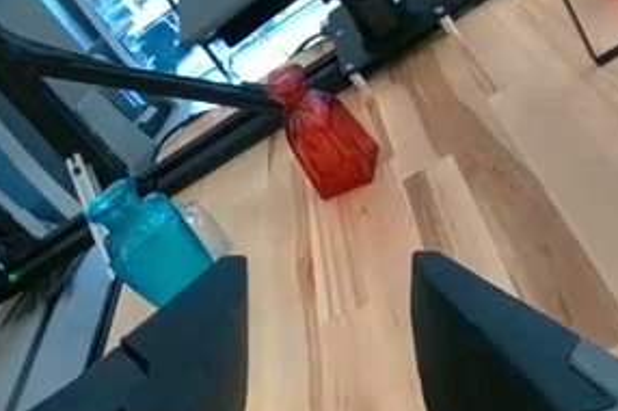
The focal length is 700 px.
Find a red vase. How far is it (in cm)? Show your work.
Location: (333, 148)
Edge pixels: (286, 66), (358, 186)
Size in pixels = sqrt((358 - 286)^2 + (186 - 66)^2) = 140 px
Actual size ≈ 11.8 cm
Depth = focal length * actual size / size in pixels = 700 * 11.8 / 140 = 59.0 cm
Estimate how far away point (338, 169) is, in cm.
59.2
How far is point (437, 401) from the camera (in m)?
0.09
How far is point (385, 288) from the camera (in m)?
0.48
